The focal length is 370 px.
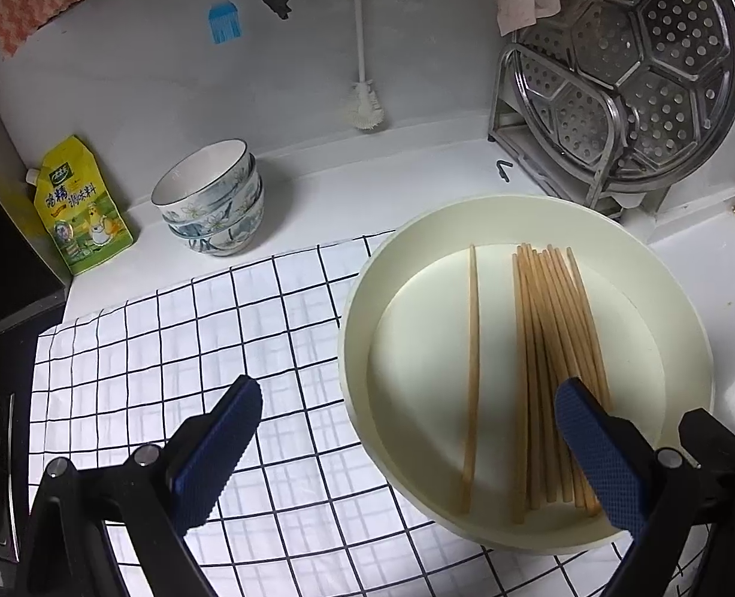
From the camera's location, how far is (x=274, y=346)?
1.089ft

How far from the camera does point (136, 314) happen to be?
1.153 ft

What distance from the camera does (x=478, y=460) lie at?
23.7 centimetres

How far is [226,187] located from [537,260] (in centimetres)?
30.7

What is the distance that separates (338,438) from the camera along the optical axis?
28.1cm

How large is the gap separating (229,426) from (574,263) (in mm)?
337

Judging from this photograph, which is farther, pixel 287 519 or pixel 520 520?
pixel 287 519

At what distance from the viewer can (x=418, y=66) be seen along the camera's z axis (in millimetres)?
396

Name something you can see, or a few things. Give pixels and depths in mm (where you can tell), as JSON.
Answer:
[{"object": "steamer tray", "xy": [637, 42], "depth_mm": 206}, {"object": "blue brush", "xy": [224, 21], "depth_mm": 248}, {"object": "yellow pouch", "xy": [81, 209]}, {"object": "cream basin", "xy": [361, 353], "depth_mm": 276}, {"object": "metal rack", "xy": [616, 136], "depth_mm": 266}, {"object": "checked cloth", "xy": [290, 475], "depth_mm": 266}]

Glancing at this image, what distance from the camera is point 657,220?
0.328 metres

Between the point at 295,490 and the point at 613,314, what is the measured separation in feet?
1.041

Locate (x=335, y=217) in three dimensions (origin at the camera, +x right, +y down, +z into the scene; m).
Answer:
(-0.039, -0.096, 0.426)

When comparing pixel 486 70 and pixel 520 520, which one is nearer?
pixel 520 520

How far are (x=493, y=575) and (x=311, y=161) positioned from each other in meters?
0.498

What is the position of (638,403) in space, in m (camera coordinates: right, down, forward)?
(0.221, 0.093, 0.236)

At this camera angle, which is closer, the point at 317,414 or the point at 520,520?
the point at 520,520

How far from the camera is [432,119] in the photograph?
467mm

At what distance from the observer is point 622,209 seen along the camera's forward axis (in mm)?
362
